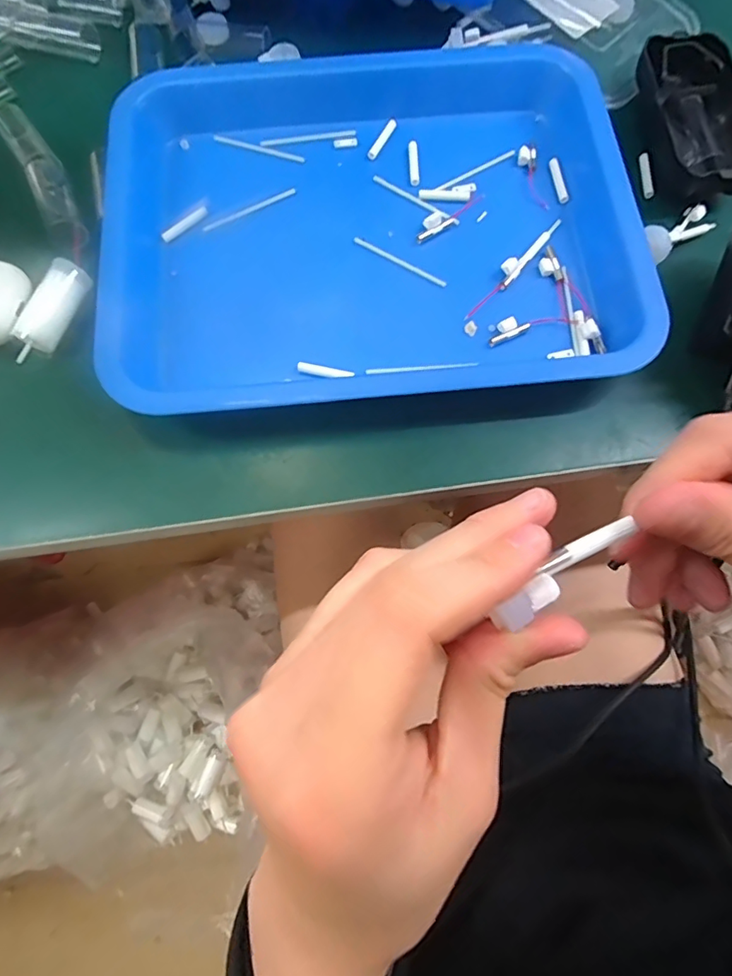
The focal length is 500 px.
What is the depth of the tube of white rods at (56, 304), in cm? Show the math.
Edge pixels: (77, 265), (18, 364)
Actual span ≈ 6.2 cm
Apparent span = sqrt((77 - 18)^2 + (364 - 265)^2) = 115 px
Distance = focal length * actual span / apparent span = 500 * 6.2 / 115 = 27.0 cm
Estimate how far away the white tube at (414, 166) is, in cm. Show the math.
Edge pixels: (412, 140), (415, 187)
Actual span ≈ 2.9 cm
Apparent span = sqrt((415 - 412)^2 + (187 - 140)^2) = 47 px
Distance = focal length * actual span / apparent span = 500 * 2.9 / 47 = 30.9 cm
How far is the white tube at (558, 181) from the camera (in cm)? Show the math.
Edge pixels: (552, 158), (565, 204)
Actual span ≈ 2.9 cm
Apparent span = sqrt((565 - 552)^2 + (204 - 158)^2) = 48 px
Distance = focal length * actual span / apparent span = 500 * 2.9 / 48 = 30.2 cm
